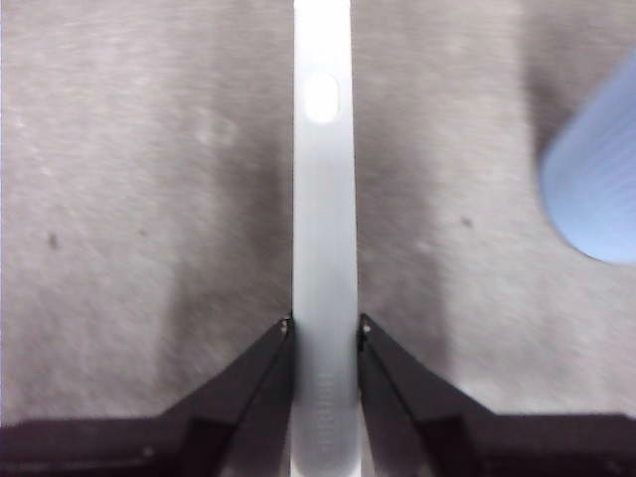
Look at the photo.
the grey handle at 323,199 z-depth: 0.120 meters
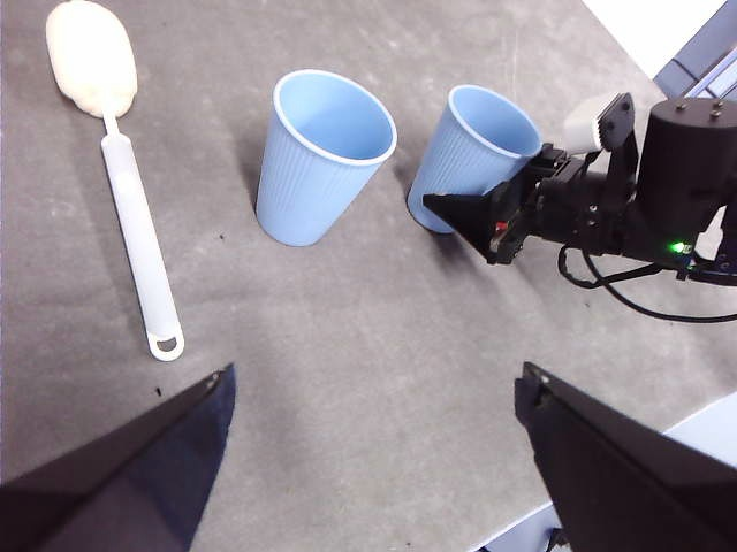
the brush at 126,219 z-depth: 0.334 meters
